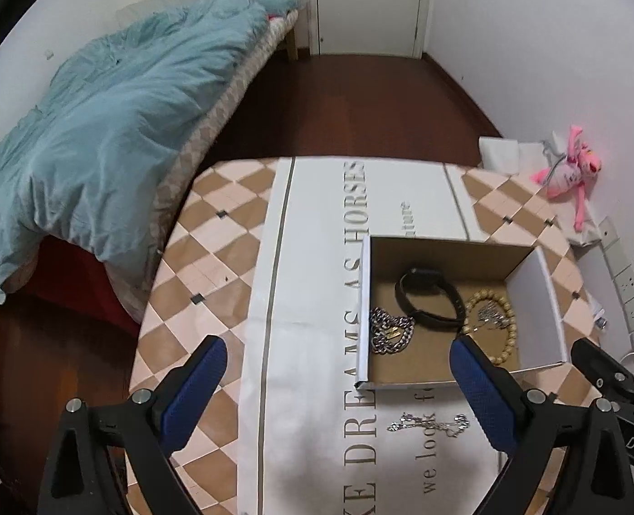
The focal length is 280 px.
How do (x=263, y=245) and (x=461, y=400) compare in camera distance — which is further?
(x=263, y=245)

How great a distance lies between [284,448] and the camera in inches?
7.87

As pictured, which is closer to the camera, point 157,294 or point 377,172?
point 157,294

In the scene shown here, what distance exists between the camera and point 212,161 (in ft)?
3.67

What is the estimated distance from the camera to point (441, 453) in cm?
18.4

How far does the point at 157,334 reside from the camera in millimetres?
261

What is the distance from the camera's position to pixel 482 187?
34.7 cm

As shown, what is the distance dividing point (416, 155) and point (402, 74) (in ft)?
3.30

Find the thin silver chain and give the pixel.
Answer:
[430, 423]

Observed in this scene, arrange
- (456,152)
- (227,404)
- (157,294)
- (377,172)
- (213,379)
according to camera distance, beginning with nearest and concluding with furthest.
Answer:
(213,379) → (227,404) → (157,294) → (377,172) → (456,152)

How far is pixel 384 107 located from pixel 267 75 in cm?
93.5

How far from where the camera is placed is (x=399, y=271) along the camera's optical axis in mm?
265

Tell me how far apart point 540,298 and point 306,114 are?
135.0 centimetres

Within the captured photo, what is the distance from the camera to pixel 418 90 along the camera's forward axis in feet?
4.69

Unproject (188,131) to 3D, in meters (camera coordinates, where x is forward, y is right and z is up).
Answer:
(0.448, -0.246, 0.235)

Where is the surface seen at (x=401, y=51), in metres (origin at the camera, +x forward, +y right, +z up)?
(1.764, 0.662, 1.715)

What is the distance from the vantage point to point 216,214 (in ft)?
1.13

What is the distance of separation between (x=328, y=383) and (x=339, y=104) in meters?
1.44
